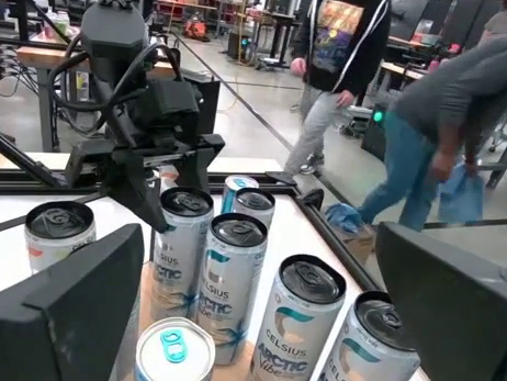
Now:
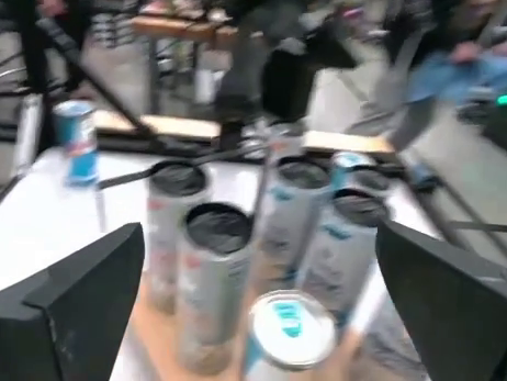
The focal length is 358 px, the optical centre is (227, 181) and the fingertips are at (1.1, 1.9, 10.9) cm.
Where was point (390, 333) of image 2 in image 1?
[272, 342]
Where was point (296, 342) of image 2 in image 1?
[179, 366]
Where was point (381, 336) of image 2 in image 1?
[264, 346]
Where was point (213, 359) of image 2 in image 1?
out of view
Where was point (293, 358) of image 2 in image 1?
out of view
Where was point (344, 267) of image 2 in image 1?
[229, 288]
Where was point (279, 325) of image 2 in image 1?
[164, 353]
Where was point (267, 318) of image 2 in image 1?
[153, 348]
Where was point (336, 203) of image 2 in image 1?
[216, 228]
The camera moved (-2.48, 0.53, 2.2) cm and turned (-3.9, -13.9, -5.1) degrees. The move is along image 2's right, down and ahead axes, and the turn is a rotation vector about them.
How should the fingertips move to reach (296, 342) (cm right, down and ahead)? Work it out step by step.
In image 1: (179, 366)
Lens distortion: small
With the camera's turn undone = (179, 366) rotated by (3.9, 13.9, 5.1) degrees = (252, 334)
Parallax in x = 252 - 296 = -44 px
Pixels from centre = 252 - 227 = 25 px
Depth = (focal length * move right - pixels from centre * move ahead) / parallax = (358 * (-2.48) - 25 * 2.2) / (-44) = (-887.84 - 55) / (-44) = -942.84 / (-44) = 21.4 cm
Right of the camera = (x - centre x) * depth / focal length = (296 - 227) * 21.4 / 358 = 4.1 cm
Down from the camera = (y - centre y) * depth / focal length = (342 - 181) * 21.4 / 358 = 9.6 cm
From the fingertips = (right, down, depth) - fingertips = (4.1, 9.6, 21.4) - (1.1, 1.9, 10.9) = (3.0, 7.7, 10.5) cm
Between the fingers? no
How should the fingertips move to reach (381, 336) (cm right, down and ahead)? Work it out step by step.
In image 1: (264, 346)
Lens distortion: small
With the camera's turn undone = (264, 346) rotated by (3.9, 13.9, 5.1) degrees = (339, 331)
Parallax in x = 339 - 381 = -42 px
Pixels from centre = 339 - 227 = 112 px
Depth = (focal length * move right - pixels from centre * move ahead) / parallax = (358 * (-2.48) - 112 * 2.2) / (-42) = (-887.84 - 246.4) / (-42) = -1134.24 / (-42) = 27.0 cm
Right of the camera: about 11.7 cm
Down from the camera: about 11.8 cm
From the fingertips = (right, down, depth) - fingertips = (11.7, 11.8, 27.0) - (1.1, 1.9, 10.9) = (10.6, 9.9, 16.1) cm
Between the fingers? no
